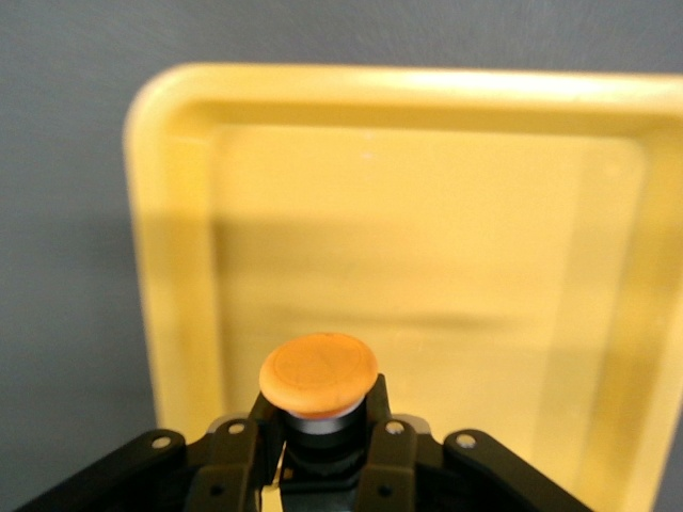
Operator: What sign is the yellow tray at x=477, y=223's horizontal offset from centre if leftward counts as positive, negative or positive?
A) negative
B) positive
Robot: A) negative
Operator: To reach the yellow tray at x=477, y=223 from the image centre, should the gripper move away from or towards the image's left edge?
A) towards
B) away from
Robot: B) away from
